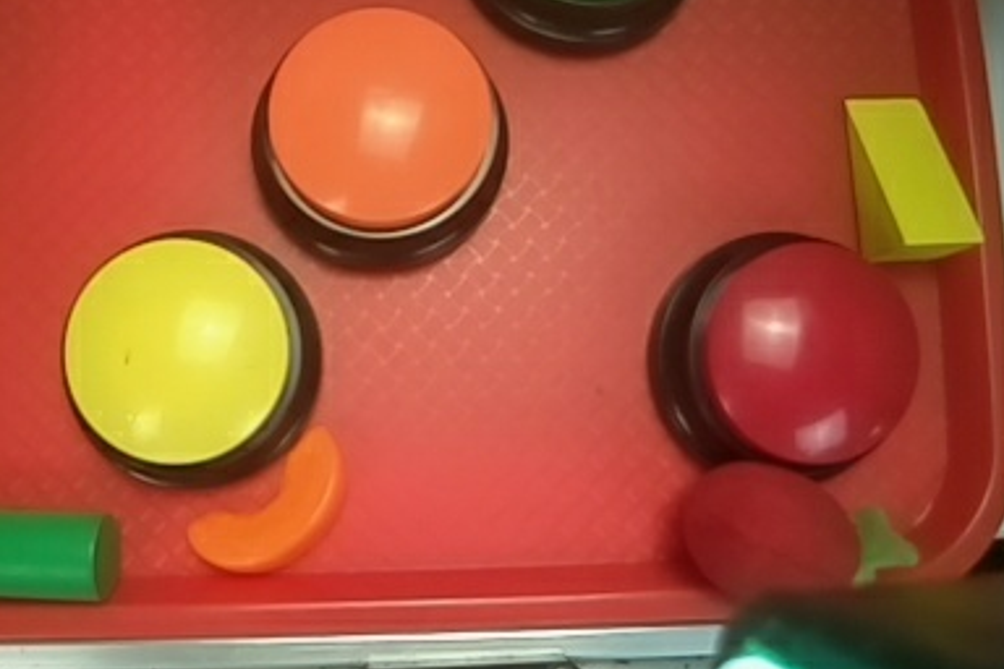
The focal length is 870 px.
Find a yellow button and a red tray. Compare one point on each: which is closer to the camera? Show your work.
Yellow button: at (181, 351), depth ~ 25.2 cm
Red tray: at (699, 71), depth ~ 30.1 cm
Comparison: 25.2 < 30.1
Closer: yellow button
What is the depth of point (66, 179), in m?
0.296
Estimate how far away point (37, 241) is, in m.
0.294
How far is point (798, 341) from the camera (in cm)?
26.3
